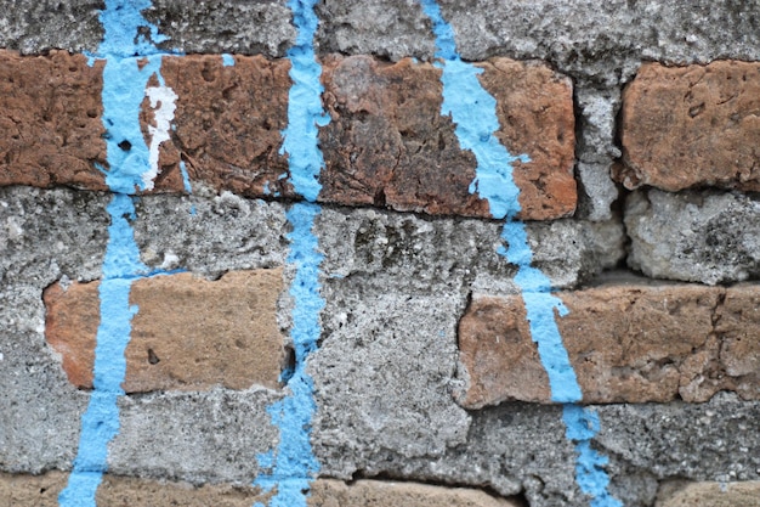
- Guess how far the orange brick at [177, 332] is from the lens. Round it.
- Roughly 51 cm
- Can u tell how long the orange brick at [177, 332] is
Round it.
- Roughly 11 cm
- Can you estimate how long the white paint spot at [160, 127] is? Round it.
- Roughly 5 cm
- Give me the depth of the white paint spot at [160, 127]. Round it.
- Roughly 50 cm
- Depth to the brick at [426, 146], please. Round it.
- Roughly 49 cm
